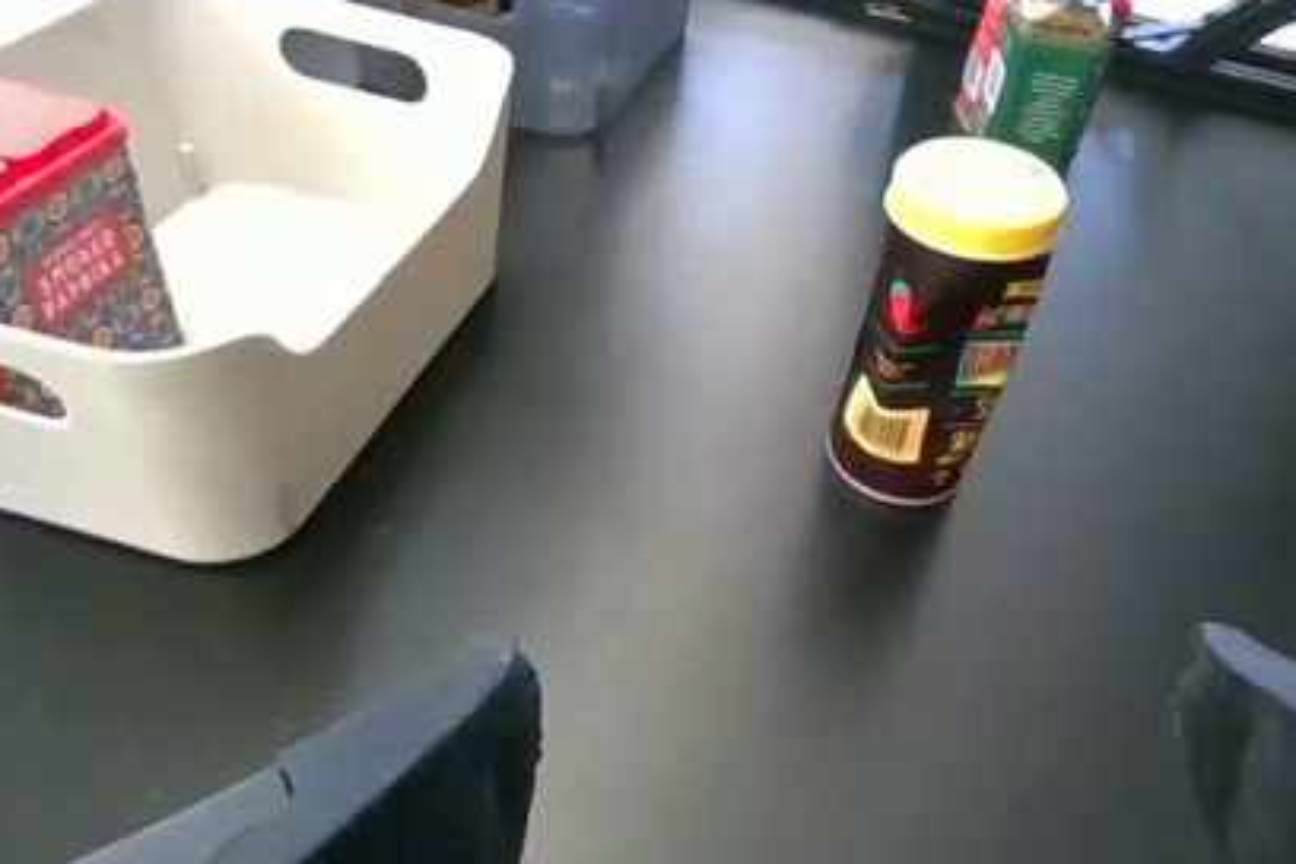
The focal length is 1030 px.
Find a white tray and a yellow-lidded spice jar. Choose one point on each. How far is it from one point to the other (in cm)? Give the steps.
White tray: at (319, 182), depth ~ 40.4 cm
Yellow-lidded spice jar: at (976, 204), depth ~ 27.3 cm
Difference across the image ~ 23.7 cm
Depth difference = 40.4 - 27.3 = 13.1 cm
Distance = sqrt(difference across the image**2 + depth difference**2) = sqrt(23.7**2 + 13.1**2) = 27.1 cm
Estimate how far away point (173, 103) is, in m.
0.377
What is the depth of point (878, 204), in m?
0.479
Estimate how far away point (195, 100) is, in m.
0.383
